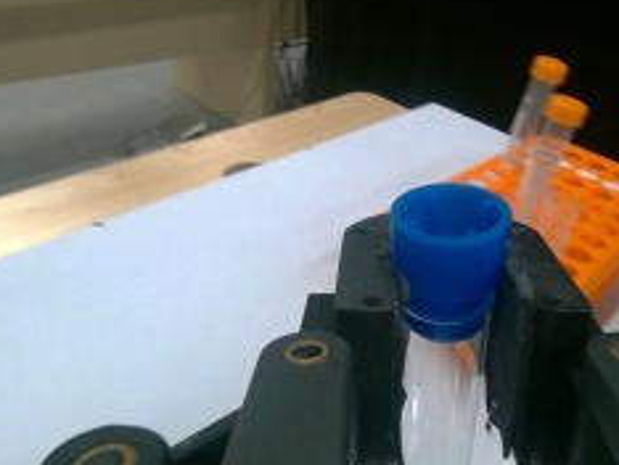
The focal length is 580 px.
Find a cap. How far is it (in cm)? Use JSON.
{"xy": [451, 249], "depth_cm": 8.6}
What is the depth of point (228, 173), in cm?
50.4
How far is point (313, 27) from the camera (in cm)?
146.5
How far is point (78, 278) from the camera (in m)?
0.341
